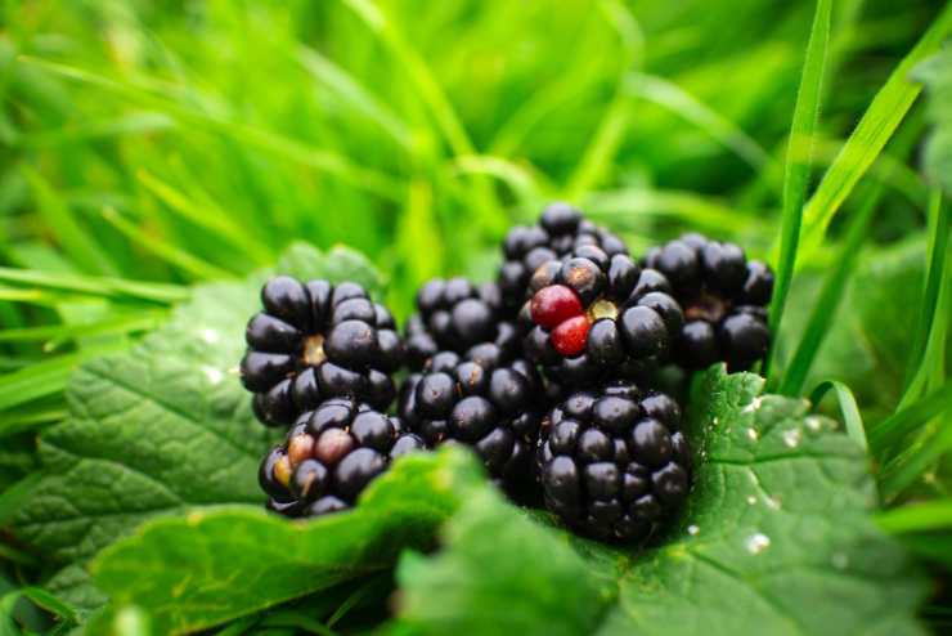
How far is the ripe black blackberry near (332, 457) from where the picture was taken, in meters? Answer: 0.145 m
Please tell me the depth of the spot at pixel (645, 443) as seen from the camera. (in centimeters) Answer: 14.5 cm
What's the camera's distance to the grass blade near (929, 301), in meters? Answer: 0.156 m
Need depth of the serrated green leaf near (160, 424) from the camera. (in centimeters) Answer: 17.3 cm
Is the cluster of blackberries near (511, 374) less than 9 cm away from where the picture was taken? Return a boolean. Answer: false
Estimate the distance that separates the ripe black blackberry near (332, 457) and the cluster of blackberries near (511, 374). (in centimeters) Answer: 2.8 cm
